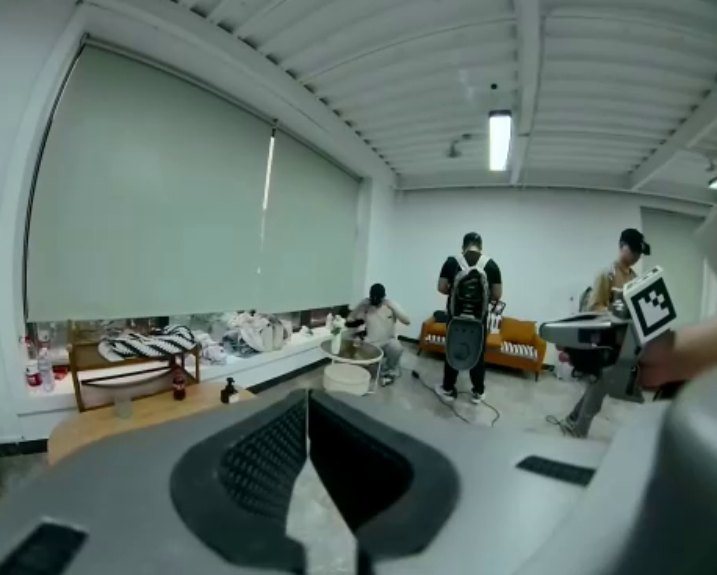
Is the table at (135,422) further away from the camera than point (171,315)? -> nope
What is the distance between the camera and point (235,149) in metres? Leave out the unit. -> 1.59
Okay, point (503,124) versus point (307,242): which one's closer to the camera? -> point (503,124)
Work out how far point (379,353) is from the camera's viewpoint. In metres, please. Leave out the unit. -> 2.22
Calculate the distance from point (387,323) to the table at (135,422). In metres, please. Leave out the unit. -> 2.37
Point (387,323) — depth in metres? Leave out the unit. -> 2.67
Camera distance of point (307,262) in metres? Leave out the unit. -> 2.56
